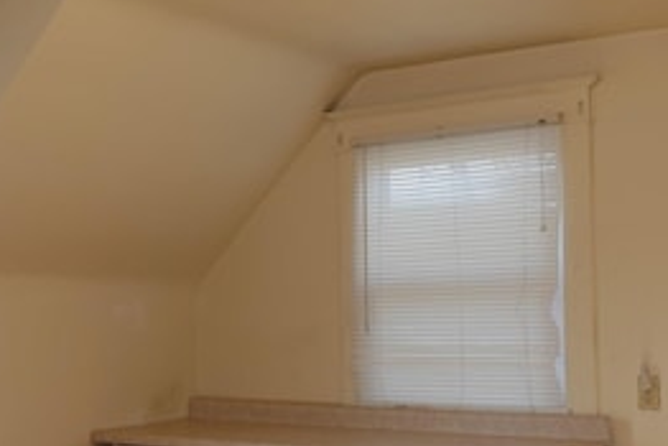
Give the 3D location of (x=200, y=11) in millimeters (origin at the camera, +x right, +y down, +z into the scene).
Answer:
(-413, -646, 3582)

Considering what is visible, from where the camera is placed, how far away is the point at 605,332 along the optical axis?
401cm

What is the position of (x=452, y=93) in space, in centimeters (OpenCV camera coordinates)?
(43, -48, 435)

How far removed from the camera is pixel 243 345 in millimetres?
4791

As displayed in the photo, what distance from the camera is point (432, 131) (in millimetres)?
4336

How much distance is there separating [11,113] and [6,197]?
36cm

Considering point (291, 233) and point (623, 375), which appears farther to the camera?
point (291, 233)

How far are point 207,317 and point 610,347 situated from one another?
1.74 metres

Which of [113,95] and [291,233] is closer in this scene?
[113,95]

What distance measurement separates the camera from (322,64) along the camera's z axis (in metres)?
4.31

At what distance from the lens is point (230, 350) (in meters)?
4.82

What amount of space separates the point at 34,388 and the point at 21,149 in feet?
3.24

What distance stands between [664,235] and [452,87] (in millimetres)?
955

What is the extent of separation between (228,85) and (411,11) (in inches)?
28.3

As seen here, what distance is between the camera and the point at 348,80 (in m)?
4.53

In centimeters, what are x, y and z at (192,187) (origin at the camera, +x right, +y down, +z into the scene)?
(-54, -13, 436)

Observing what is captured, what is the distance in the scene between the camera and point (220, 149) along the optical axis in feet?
14.1

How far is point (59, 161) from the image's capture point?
3.77 meters

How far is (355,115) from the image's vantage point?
453 cm

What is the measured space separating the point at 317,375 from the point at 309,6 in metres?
1.61
